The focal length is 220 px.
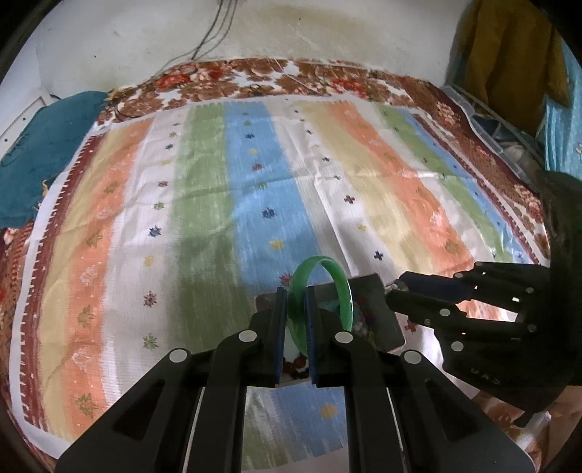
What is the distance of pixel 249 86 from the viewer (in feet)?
2.069

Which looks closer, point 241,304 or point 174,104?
point 241,304

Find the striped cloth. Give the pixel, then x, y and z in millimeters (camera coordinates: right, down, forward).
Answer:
[204,226], at (-140, -22, 324)

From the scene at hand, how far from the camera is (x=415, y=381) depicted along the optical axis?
0.170ft

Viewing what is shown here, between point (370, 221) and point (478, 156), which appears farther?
point (478, 156)

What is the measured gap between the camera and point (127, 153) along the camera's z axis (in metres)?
0.403

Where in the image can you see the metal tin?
[386, 313]

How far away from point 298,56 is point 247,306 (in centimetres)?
97.9

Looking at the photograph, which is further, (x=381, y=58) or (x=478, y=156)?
(x=381, y=58)

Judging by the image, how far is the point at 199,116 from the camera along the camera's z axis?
0.503 m

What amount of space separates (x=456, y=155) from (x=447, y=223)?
17.08 inches

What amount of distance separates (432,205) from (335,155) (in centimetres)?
24.1

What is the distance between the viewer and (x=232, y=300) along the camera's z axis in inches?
10.41

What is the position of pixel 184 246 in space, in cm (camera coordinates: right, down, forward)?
(-16.1, 0.9, 29.8)

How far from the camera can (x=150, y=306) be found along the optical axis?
0.777ft

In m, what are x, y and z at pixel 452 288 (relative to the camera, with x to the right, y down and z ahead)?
(0.113, 0.034, 0.129)

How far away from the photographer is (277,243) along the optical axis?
0.323m

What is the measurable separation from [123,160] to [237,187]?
320mm

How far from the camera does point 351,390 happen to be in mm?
53
